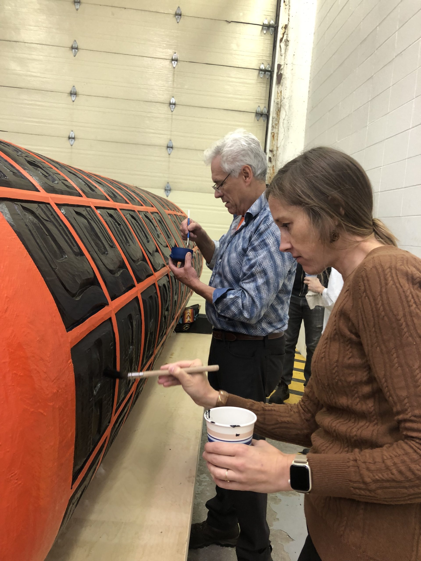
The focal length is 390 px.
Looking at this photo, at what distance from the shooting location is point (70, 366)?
745 mm

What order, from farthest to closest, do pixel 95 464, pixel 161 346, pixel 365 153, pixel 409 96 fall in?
pixel 365 153
pixel 409 96
pixel 161 346
pixel 95 464

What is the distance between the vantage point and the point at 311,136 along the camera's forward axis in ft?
14.7

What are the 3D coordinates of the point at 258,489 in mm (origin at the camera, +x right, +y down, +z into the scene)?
(89, 389, 731)

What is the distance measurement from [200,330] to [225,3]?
3.99 m

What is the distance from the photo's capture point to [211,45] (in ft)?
15.7

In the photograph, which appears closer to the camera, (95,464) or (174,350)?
(95,464)

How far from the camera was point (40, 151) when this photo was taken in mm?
4820

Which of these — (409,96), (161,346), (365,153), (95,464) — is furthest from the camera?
(365,153)

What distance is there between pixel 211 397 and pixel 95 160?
4.47 metres

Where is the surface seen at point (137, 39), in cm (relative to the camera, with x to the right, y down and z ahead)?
(-88, -289, 472)

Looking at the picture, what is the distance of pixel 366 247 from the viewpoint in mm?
812

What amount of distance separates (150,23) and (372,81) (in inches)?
121

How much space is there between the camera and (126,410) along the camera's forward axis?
1324 mm

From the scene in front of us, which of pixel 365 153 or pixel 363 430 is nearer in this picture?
pixel 363 430

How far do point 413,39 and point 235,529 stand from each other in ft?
9.39

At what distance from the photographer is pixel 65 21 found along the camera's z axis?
15.2 feet

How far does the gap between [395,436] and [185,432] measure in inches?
45.3

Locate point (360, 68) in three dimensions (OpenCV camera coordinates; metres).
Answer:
(1.21, -1.72, 3.18)

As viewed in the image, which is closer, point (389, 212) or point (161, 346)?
point (161, 346)

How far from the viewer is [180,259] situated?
1.69m

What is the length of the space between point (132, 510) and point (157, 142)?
443 centimetres

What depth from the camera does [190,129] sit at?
4.90 meters
